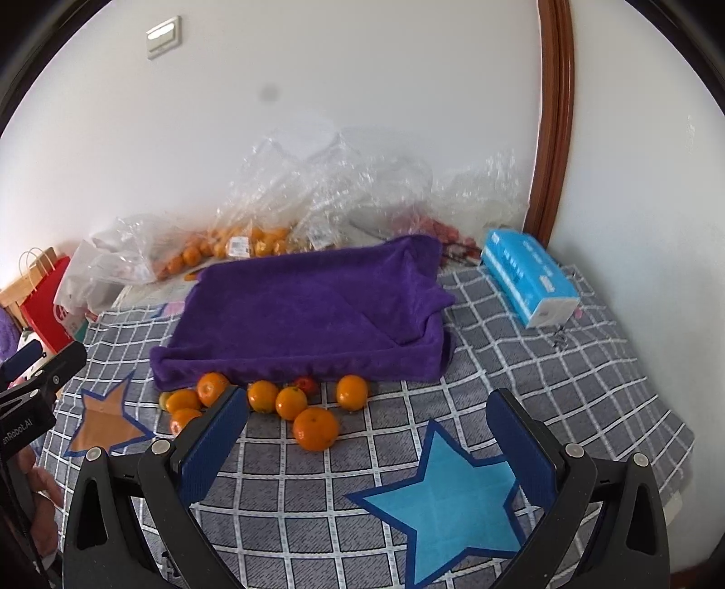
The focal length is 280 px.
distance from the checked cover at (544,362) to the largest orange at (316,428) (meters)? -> 0.260 meters
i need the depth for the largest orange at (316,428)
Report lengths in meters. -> 0.223 meters
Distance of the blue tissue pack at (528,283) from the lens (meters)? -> 0.310 meters
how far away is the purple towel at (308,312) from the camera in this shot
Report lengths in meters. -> 0.363 meters
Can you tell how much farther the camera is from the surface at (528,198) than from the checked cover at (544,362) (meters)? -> 0.265 meters
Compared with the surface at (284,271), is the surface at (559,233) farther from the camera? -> Yes
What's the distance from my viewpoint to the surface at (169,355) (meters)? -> 0.266 meters
